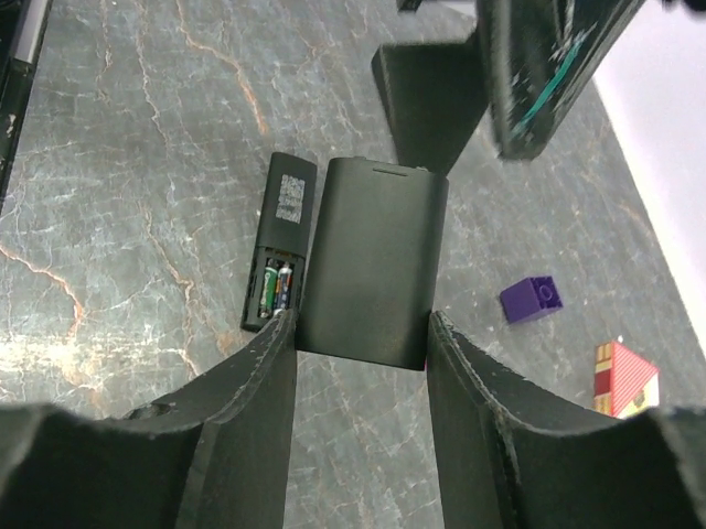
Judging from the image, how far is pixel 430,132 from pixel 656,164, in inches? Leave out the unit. 23.6
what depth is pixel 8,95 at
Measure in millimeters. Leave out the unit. 328
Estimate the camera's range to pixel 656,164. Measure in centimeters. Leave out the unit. 66.3
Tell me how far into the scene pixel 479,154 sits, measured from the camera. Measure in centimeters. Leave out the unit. 52.7
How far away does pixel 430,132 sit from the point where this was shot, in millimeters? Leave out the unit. 222
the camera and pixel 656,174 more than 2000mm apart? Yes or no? No
